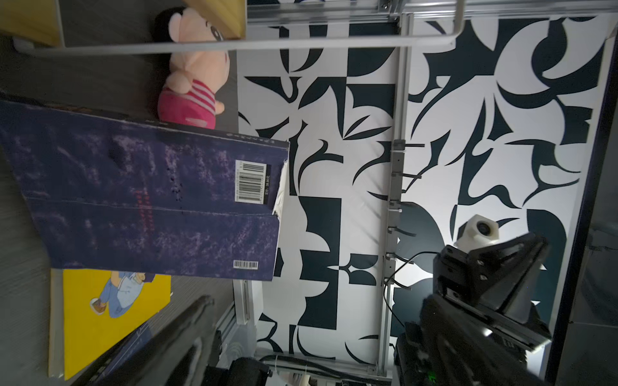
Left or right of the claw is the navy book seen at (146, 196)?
Left

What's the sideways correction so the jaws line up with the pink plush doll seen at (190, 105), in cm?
Left by 18.4 centimetres

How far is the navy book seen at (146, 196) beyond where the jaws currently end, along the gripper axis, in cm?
Around 10.0 centimetres

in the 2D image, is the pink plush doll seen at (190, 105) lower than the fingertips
No

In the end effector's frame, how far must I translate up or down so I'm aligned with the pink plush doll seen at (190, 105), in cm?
Up by 4.3 centimetres

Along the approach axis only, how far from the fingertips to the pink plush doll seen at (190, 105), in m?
Around 0.276 metres

